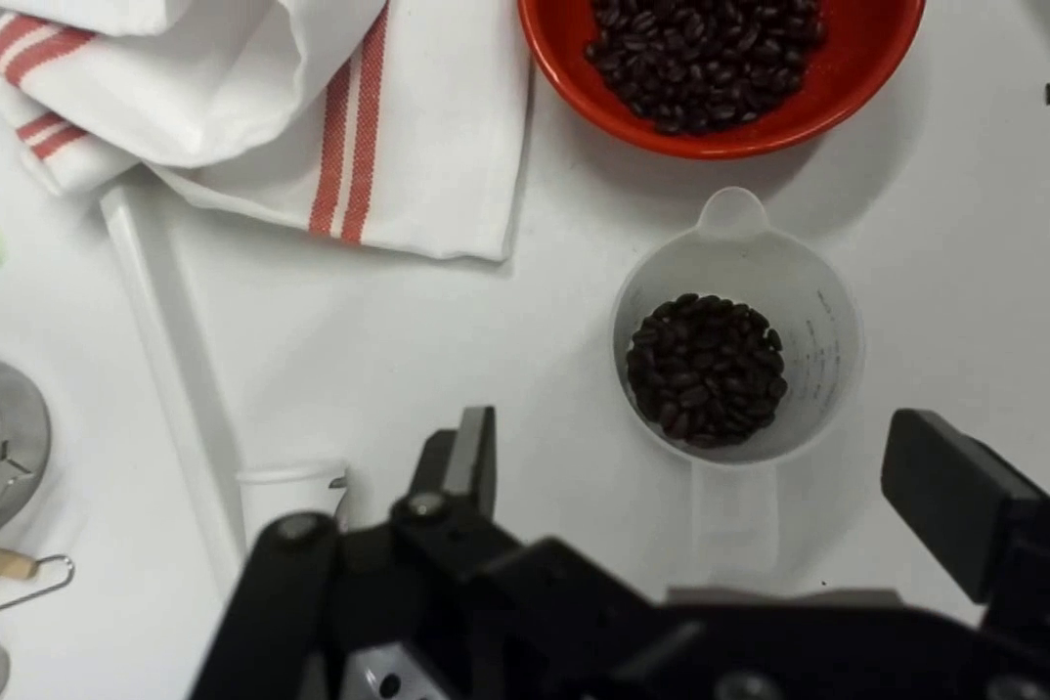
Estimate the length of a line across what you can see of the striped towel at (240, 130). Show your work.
True size ≈ 23.1 cm
Edges: (14, 130), (523, 130)
Apparent size = 523 - 14 = 509 px
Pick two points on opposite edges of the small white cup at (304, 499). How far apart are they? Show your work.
True size ≈ 4.3 cm
Edges: (242, 509), (345, 493)
Apparent size = √((345 - 242)² + (509 - 493)²) = 104 px
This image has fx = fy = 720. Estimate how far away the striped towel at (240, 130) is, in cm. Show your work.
Distance from the camera = focal length × true size / apparent size = 720 × 23.1 / 509 = 32.7 cm
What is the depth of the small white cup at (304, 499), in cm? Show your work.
Distance from the camera = focal length × true size / apparent size = 720 × 4.3 / 104 = 29.8 cm
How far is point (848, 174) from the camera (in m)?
0.331
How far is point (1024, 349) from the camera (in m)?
0.310
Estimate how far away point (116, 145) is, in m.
0.304
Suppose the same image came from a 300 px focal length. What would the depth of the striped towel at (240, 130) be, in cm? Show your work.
Distance from the camera = focal length × true size / apparent size = 300 × 23.1 / 509 = 13.6 cm
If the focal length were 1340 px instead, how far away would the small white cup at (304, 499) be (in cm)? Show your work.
Distance from the camera = focal length × true size / apparent size = 1340 × 4.3 / 104 = 55.4 cm
